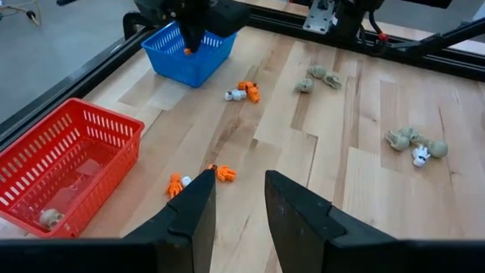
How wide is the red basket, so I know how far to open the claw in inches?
About 6.0 in
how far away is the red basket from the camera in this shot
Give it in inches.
About 13.3 in
